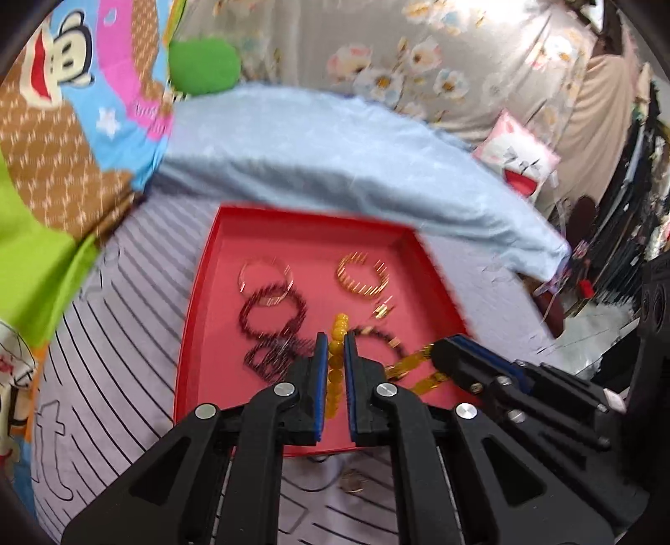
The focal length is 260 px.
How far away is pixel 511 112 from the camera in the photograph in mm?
870

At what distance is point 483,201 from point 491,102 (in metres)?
0.810

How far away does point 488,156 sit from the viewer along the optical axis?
921 mm

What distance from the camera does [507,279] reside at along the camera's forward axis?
0.395 m

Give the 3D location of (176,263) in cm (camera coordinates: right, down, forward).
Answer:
(-17.4, -1.1, 24.4)

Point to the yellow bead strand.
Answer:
(337, 327)

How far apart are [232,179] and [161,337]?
11.69 inches

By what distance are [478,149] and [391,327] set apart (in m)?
1.127

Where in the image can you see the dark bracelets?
[272, 310]

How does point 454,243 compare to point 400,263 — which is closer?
point 400,263

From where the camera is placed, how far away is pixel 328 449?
16.1 cm

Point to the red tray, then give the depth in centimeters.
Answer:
(201, 293), 19.3 centimeters

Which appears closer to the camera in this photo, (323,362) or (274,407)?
(274,407)

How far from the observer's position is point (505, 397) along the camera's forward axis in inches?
3.13

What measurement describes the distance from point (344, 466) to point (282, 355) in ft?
0.341

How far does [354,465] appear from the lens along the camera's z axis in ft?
0.514

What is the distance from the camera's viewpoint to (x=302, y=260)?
0.964 feet

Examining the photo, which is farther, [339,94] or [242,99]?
[339,94]

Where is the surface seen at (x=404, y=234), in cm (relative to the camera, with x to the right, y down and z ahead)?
(9.1, -5.1, 32.8)

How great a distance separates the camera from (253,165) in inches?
15.17
